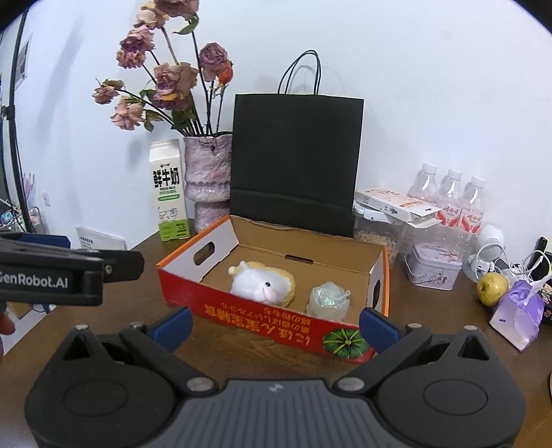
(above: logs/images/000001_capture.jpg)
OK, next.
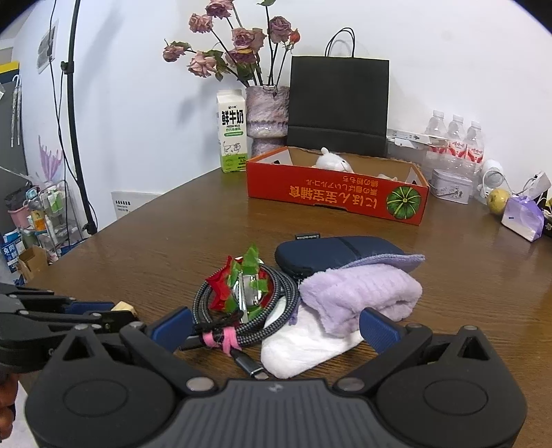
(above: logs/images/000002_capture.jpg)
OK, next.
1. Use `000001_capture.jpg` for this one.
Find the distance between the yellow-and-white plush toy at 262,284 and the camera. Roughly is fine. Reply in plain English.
Measured from the camera, the yellow-and-white plush toy at 262,284 is 31cm away.
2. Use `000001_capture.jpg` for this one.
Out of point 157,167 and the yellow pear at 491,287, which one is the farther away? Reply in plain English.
Ranking point 157,167 and the yellow pear at 491,287 by depth, the farther comes out as point 157,167.
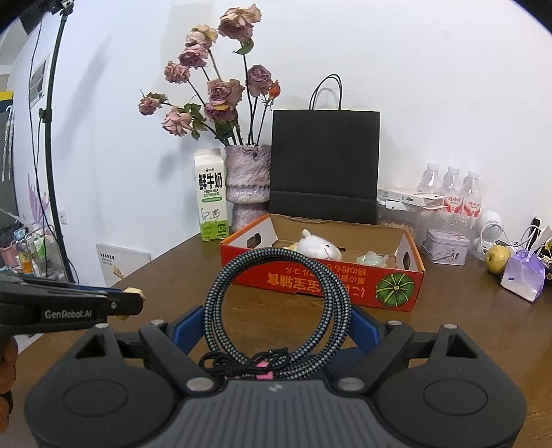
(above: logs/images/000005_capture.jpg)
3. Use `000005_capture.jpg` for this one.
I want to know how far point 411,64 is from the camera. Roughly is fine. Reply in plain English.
The estimated depth of point 411,64 from the camera is 48cm.
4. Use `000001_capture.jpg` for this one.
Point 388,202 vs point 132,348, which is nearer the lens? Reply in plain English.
Between point 388,202 and point 132,348, the one that comes first in depth is point 132,348.
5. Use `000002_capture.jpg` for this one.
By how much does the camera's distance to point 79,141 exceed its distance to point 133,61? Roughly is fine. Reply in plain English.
Seen from the camera, point 79,141 lies further off than point 133,61 by about 32cm.
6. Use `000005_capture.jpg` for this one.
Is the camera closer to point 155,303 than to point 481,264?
yes
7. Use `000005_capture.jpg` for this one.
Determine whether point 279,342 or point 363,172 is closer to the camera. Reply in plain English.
In the comparison between point 279,342 and point 363,172, the closer to the camera is point 279,342.
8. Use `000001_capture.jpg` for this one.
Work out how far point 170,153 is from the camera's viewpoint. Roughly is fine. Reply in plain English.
From where the picture was taken, point 170,153 is about 50cm away.
